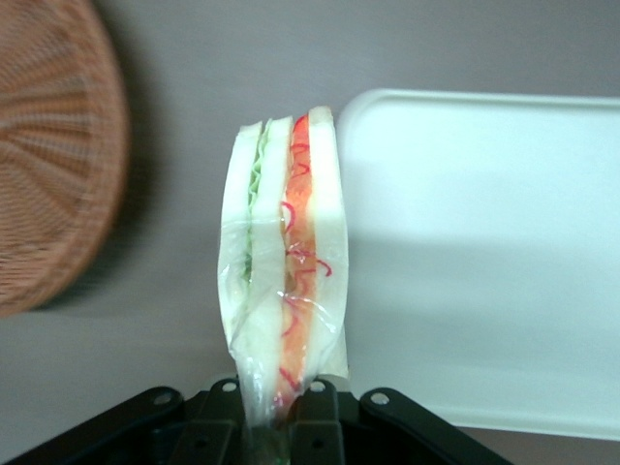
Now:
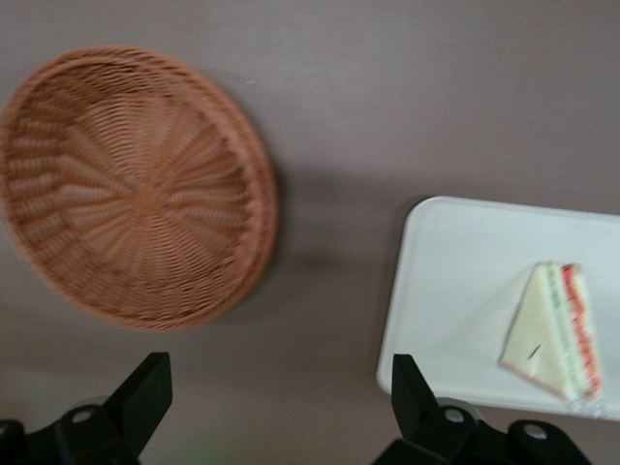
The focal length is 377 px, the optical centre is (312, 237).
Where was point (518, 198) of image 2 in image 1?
[507, 92]
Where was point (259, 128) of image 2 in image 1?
[118, 15]
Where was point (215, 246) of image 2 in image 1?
[68, 194]
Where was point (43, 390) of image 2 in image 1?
out of view
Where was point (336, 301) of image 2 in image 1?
hidden
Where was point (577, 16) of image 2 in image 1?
out of view
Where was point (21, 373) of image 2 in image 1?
out of view
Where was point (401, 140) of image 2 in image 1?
[322, 17]
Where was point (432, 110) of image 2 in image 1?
out of view
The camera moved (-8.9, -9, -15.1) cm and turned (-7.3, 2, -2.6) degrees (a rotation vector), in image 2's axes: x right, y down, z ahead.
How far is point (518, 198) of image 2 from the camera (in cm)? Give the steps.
In image 1: (507, 92)
Lens distortion: small
Corrected for the turn = (507, 92) rotated by (7.3, -2, 2.6) degrees = (509, 46)
Disparity in y = 46 - 198 = -152 px
Pixels from centre = 46 - 237 = -191 px
Depth = (focal length * move down - pixels from centre * move ahead) / disparity = (377 * (-9) - (-191) * (-15.1)) / (-152) = (-3393 - 2884.1) / (-152) = -6277.1 / (-152) = 41.3 cm
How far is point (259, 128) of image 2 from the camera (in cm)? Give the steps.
In image 1: (118, 15)
Lens distortion: small
Corrected for the turn = (118, 15) rotated by (7.3, -2, 2.6) degrees = (95, -71)
Disparity in y = -71 - 128 = -199 px
Pixels from centre = -71 - 237 = -308 px
Depth = (focal length * move down - pixels from centre * move ahead) / disparity = (377 * (-9) - (-308) * (-15.1)) / (-199) = (-3393 - 4650.8) / (-199) = -8043.8 / (-199) = 40.4 cm
